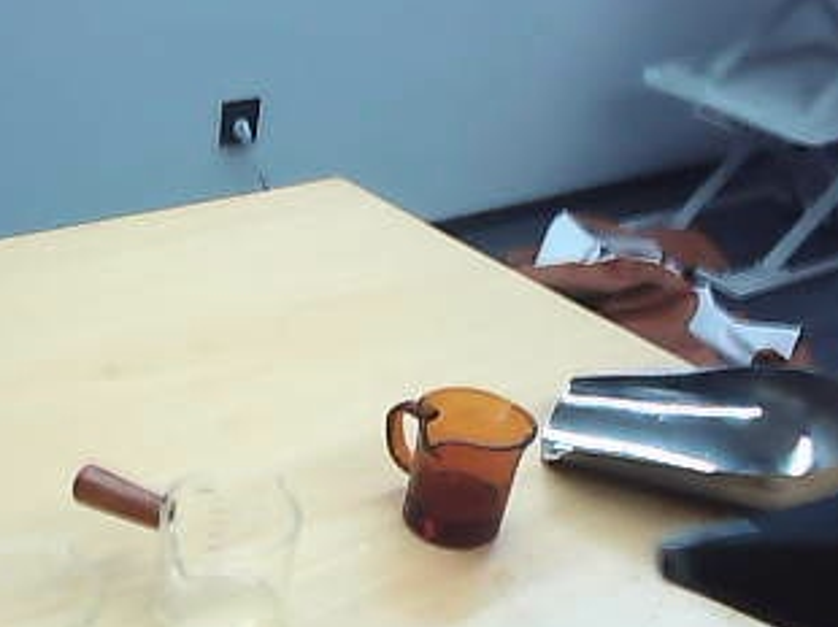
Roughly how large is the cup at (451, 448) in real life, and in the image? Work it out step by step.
Real span ≈ 7.5 cm
Opposite edges: (419, 532), (474, 391)
Span in pixels = √((474 − 419)² + (532 − 391)²) = 151 px
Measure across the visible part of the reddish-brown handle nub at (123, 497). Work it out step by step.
Real span ≈ 4.3 cm
Opposite edges: (74, 479), (163, 512)
Span in pixels = √((163 − 74)² + (512 − 479)²) = 95 px
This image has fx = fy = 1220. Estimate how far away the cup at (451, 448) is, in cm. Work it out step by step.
Distance = focal length × real span / span in pixels = 1220 × 7.5 / 151 = 60.6 cm
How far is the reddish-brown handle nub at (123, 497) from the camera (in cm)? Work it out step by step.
Distance = focal length × real span / span in pixels = 1220 × 4.3 / 95 = 55.2 cm
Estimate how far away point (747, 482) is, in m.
0.62
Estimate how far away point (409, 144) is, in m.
2.66
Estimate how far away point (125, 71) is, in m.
2.15
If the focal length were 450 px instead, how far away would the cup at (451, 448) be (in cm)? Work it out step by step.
Distance = focal length × real span / span in pixels = 450 × 7.5 / 151 = 22.4 cm
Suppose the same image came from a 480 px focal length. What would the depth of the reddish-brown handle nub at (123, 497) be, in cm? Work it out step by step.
Distance = focal length × real span / span in pixels = 480 × 4.3 / 95 = 21.7 cm
